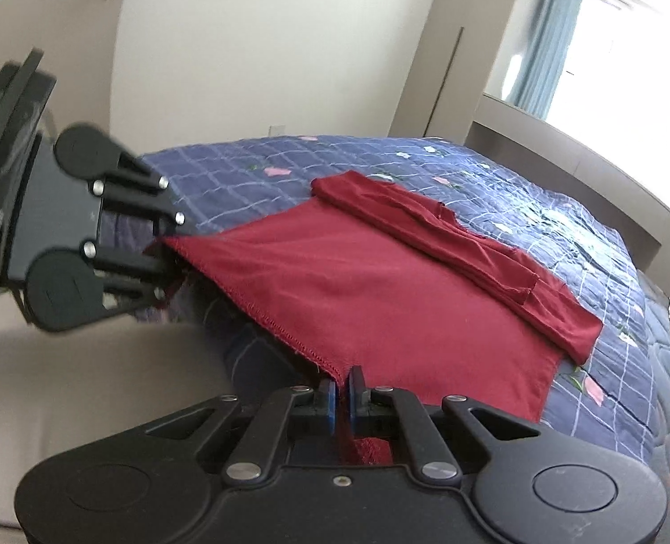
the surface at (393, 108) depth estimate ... 2.043 m
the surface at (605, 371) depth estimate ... 0.332 m
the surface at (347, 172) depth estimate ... 0.596 m
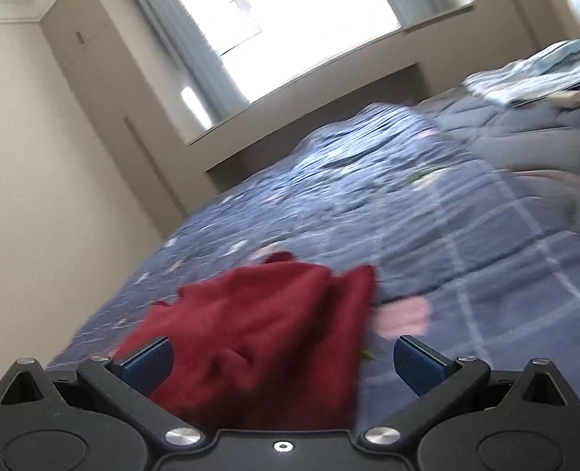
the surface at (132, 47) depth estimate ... 1.732 m
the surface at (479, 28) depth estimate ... 1.326 m
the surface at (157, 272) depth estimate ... 0.791 m
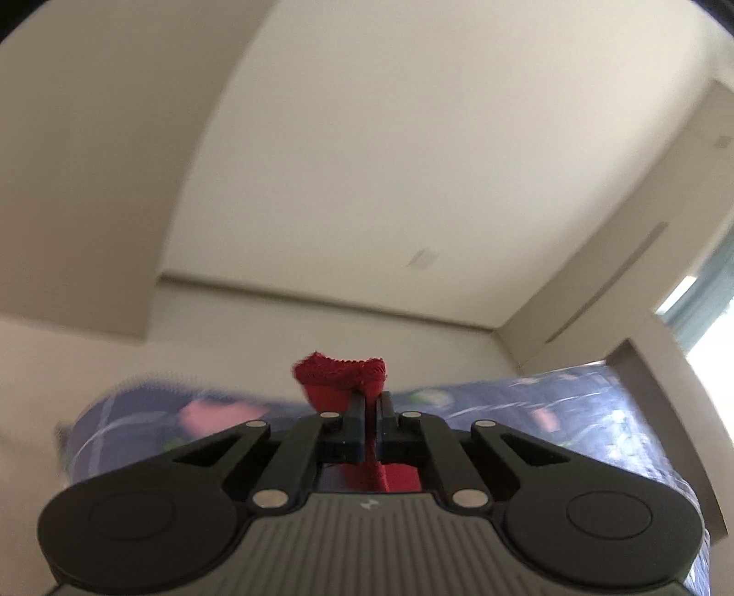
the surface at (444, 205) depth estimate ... 1.063 m
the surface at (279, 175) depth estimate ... 0.799 m
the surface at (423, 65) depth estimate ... 0.668 m
